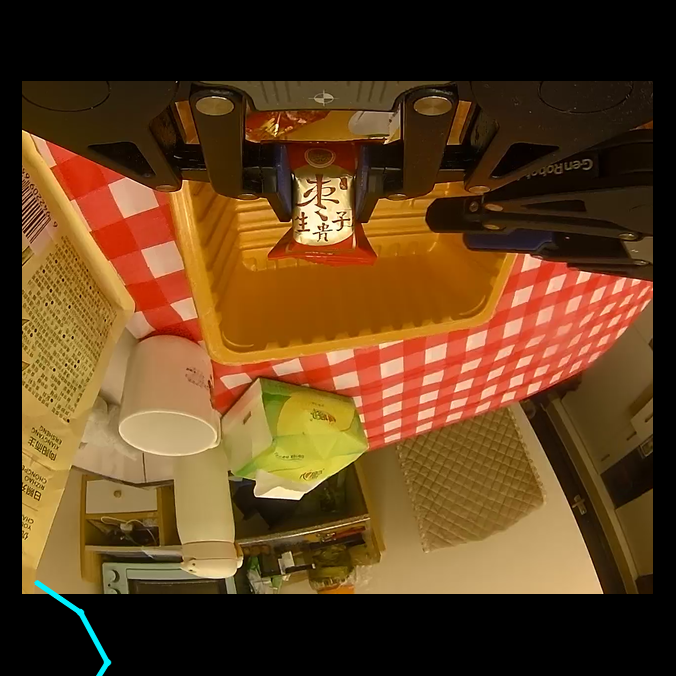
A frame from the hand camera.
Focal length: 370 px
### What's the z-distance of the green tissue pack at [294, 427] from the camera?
Roughly 14.1 in.

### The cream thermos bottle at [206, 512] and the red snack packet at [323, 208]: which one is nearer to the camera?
The red snack packet, I think.

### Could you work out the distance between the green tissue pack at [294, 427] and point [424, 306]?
They're about 6.9 in apart.

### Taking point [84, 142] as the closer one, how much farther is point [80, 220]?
by 5.8 in

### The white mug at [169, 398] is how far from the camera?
I'd say 10.1 in.

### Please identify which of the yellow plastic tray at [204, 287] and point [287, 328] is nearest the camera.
Going with the yellow plastic tray at [204, 287].

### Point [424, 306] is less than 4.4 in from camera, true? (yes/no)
no

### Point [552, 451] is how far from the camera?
That's 109.3 in.

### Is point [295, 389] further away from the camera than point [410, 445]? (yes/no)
no

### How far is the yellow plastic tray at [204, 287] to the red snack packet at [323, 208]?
Straight line: 4.0 in.

